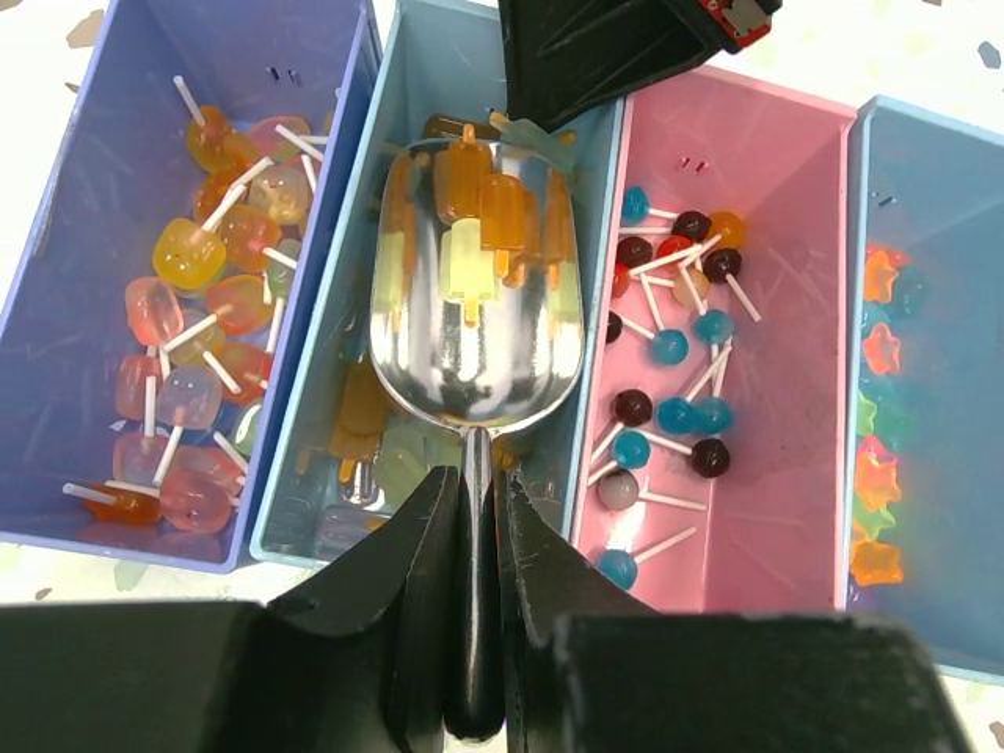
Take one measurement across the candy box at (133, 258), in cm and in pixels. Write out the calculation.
Actual size ≈ 7.2 cm
Opposite edges: (31, 230), (311, 307)
Apparent size = sqrt((311 - 31)^2 + (307 - 230)^2) = 290 px
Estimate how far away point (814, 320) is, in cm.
18.9
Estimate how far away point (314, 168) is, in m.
0.223
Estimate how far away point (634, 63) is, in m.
0.165
